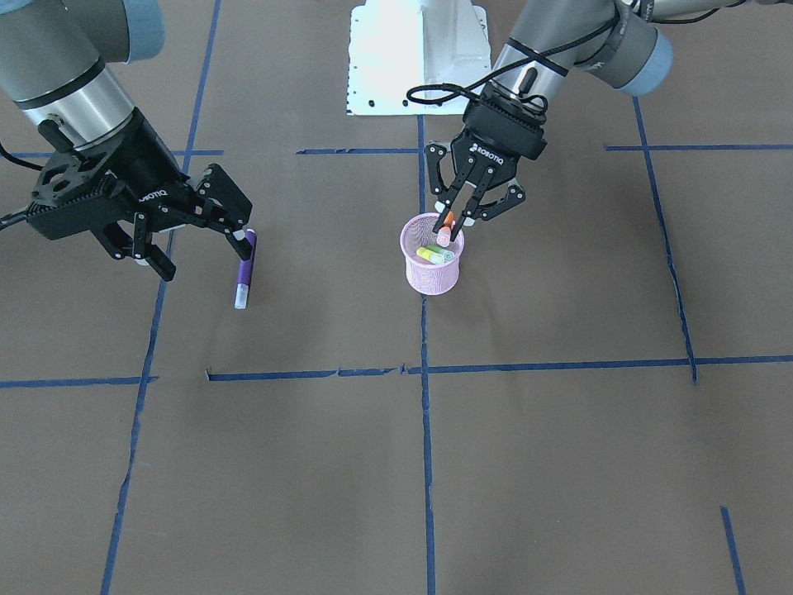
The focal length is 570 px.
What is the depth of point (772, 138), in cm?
104.4
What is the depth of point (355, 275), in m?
0.892
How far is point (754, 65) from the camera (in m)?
1.119
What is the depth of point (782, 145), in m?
1.037
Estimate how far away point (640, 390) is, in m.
0.839
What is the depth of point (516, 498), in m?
0.766
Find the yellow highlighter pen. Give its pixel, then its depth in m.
(437, 259), 0.792 m
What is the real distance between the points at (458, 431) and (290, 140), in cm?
58.3
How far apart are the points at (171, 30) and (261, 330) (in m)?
0.659
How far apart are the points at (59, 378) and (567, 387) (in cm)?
72.5
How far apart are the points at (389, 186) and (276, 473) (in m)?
0.486
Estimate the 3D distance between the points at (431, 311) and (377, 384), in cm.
14.0
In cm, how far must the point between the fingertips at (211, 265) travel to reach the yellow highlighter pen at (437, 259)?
29.5
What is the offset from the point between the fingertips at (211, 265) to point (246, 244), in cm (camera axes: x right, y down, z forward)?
4.8, -2.1, -2.5
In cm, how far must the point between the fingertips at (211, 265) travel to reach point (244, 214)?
9.3
